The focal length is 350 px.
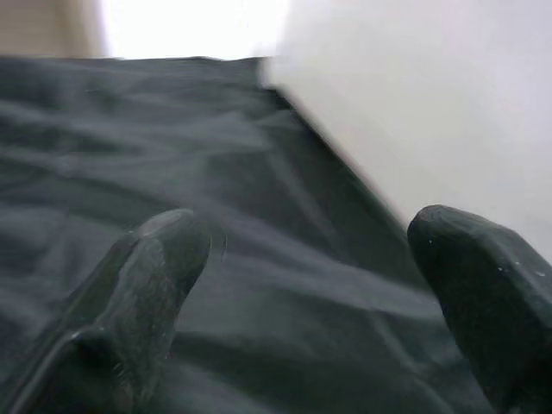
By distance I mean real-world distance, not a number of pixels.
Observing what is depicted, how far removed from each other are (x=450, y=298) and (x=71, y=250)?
0.834 feet

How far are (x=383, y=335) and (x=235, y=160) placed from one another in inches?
8.94

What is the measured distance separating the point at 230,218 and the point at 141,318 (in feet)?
0.787

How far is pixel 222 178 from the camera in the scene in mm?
347

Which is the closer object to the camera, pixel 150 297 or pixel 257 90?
pixel 150 297

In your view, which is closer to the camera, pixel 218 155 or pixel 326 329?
pixel 326 329

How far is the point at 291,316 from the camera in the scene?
23.7 centimetres

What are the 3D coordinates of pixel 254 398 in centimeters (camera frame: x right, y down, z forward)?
(-1.4, 10.6, 19.3)

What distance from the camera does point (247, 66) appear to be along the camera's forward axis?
56.0 cm

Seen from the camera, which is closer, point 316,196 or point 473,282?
point 473,282

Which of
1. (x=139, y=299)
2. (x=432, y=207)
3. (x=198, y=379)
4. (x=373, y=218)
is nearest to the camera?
(x=139, y=299)

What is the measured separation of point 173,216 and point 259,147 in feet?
1.065

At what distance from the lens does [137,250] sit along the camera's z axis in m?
0.069

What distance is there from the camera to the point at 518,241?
69 millimetres

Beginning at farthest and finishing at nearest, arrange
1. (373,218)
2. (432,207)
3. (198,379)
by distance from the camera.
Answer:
(373,218), (198,379), (432,207)

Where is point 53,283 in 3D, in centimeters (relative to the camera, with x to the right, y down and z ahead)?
(-14.8, 5.0, 22.8)

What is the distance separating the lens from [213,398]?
19.0 centimetres

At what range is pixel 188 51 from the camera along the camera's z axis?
0.513 meters

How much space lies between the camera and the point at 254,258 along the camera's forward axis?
0.273 meters

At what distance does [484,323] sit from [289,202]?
0.266m

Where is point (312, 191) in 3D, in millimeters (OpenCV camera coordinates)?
(33, -15, 355)

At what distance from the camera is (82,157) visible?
13.32 inches

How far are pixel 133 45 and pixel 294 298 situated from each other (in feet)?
1.380
